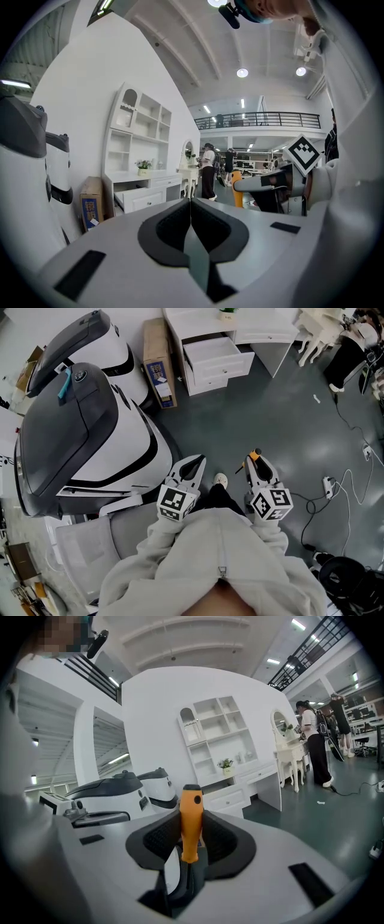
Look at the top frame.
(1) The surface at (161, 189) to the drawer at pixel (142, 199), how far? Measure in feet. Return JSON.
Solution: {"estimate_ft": 0.6}
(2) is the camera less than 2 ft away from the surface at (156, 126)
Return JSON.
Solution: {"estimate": false}
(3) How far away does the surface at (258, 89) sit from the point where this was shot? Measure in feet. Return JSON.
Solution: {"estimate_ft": 13.0}
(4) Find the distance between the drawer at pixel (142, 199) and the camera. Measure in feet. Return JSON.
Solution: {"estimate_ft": 1.9}
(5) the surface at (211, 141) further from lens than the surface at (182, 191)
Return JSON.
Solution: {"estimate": true}
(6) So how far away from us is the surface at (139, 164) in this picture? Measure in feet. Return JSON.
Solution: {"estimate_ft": 3.0}
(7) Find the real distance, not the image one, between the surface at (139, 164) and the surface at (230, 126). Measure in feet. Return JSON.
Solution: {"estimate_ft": 16.5}
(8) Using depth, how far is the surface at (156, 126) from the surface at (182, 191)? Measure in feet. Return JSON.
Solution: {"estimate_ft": 6.0}
